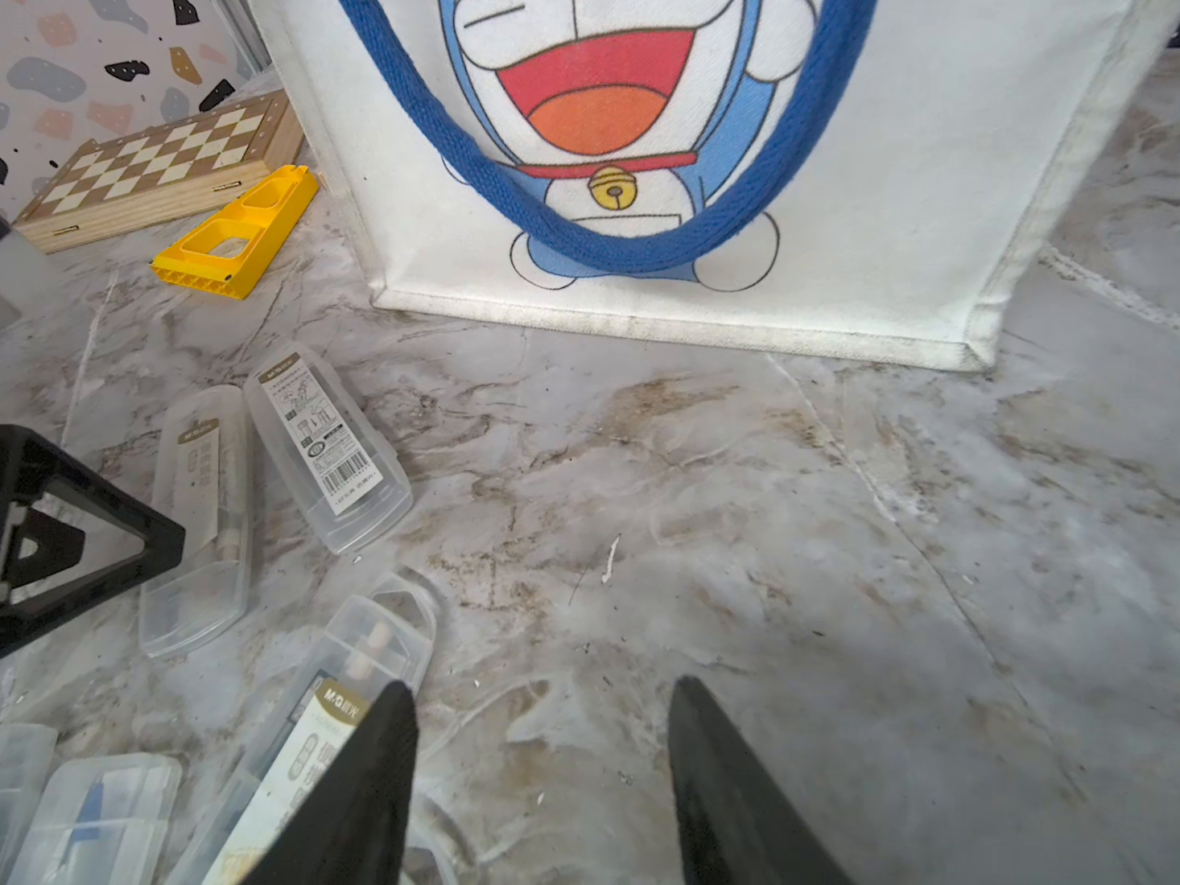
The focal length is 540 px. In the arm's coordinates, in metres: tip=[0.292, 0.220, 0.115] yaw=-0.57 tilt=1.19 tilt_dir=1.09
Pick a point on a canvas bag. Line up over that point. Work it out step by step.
Canvas bag: pixel (712, 132)
Where the gripper would land: (613, 795)
Error right in the picture ≈ 0.061 m
Error up in the picture ≈ 0.170 m
Picture right, in the arm's axes = (cos(yaw), sin(yaw)) = (cos(-0.57), sin(-0.57)) = (0.842, -0.540)
Picture up, in the arm's axes = (-sin(yaw), cos(yaw)) = (0.540, 0.842)
Move = error right * picture right + error up * picture up = 0.061 * (0.842, -0.540) + 0.170 * (0.540, 0.842) = (0.143, 0.110) m
Target = tip + move = (0.292, 0.220) + (0.143, 0.110) = (0.435, 0.330) m
Distance to move = sqrt(0.143^2 + 0.110^2) = 0.180 m
Already lined up (within 0.02 m)? 0.180 >= 0.02, so no
